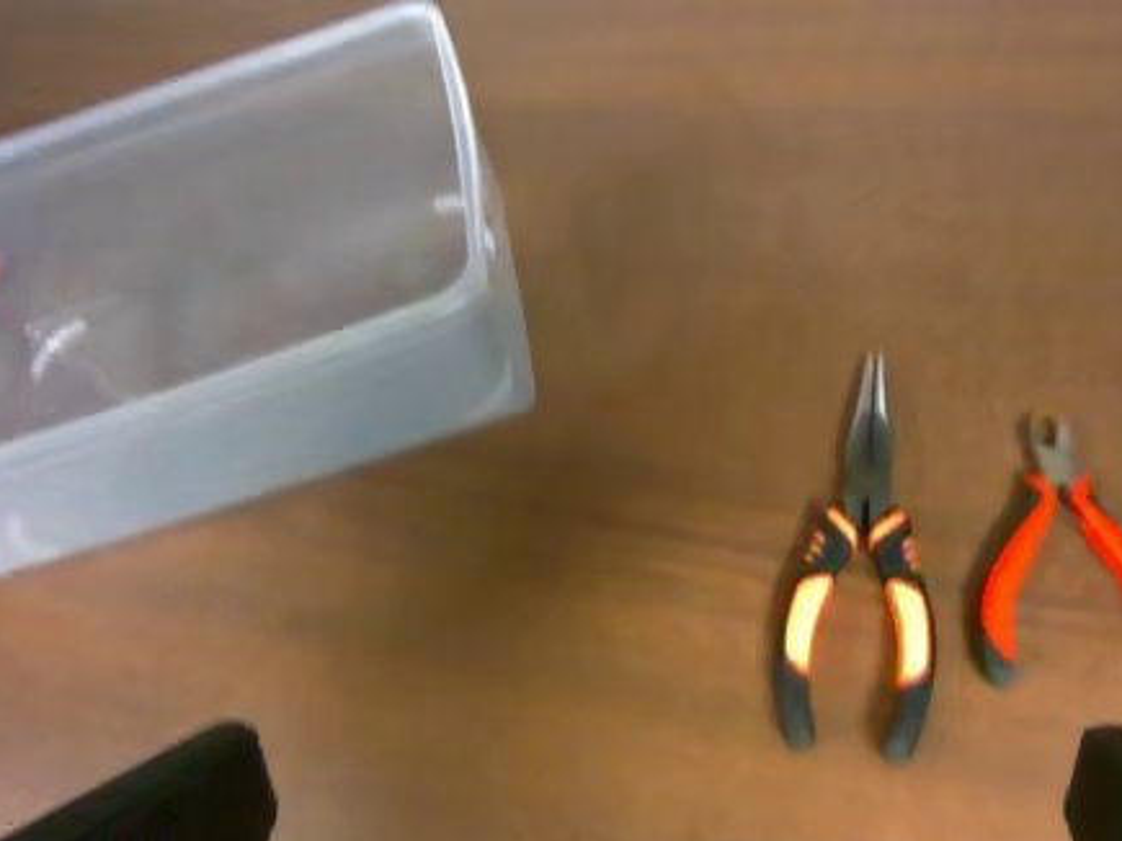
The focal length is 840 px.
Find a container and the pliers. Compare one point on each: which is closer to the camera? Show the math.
Container: pixel (241, 326), depth ≈ 45.5 cm
Pliers: pixel (865, 524), depth ≈ 32.7 cm
Compare the depths: 32.7 < 45.5
Answer: pliers
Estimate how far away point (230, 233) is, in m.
0.473
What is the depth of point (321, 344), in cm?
30.8
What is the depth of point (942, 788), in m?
0.291
